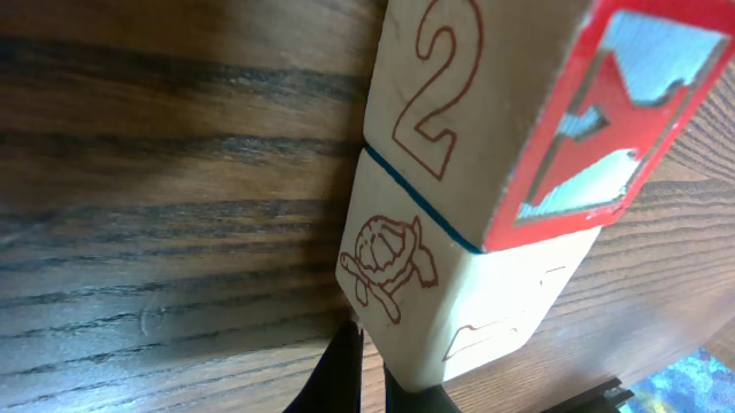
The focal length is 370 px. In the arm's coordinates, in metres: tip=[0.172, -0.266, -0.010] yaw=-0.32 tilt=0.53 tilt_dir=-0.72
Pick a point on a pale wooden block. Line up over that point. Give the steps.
Pale wooden block: at (461, 103)
Going straight down, the gripper lands at: (359, 329)
Offset right in the picture ≈ 0.004 m
Offset up in the picture ≈ 0.068 m
Picture right, in the arm's axes = (cos(yaw), sin(yaw)) = (cos(-0.32), sin(-0.32)) = (0.949, -0.315)
Picture up, in the arm's axes = (-sin(yaw), cos(yaw)) = (0.315, 0.949)
Move = offset right × picture right + offset up × picture up = 0.004 × (0.949, -0.315) + 0.068 × (0.315, 0.949) = (0.025, 0.063) m
New position = tip + move = (0.172, -0.266) + (0.025, 0.063) = (0.197, -0.203) m
Length of the move = √(0.025² + 0.063²) = 0.068 m
Lined up already (within 0.02 m)? 0.068 ≥ 0.02, so no
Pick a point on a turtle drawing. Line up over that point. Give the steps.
Turtle drawing: at (385, 263)
Going straight down, the gripper lands at: (359, 329)
Offset right in the picture ≈ -0.003 m
Offset up in the picture ≈ 0.040 m
Picture right, in the arm's axes = (cos(yaw), sin(yaw)) = (cos(-0.32), sin(-0.32)) = (0.949, -0.315)
Picture up, in the arm's axes = (-sin(yaw), cos(yaw)) = (0.315, 0.949)
Move = offset right × picture right + offset up × picture up = -0.003 × (0.949, -0.315) + 0.040 × (0.315, 0.949) = (0.010, 0.039) m
New position = tip + move = (0.172, -0.266) + (0.010, 0.039) = (0.182, -0.227) m
Length of the move = √(0.010² + 0.039²) = 0.040 m
Lined up already (within 0.02 m)? 0.040 ≥ 0.02, so no
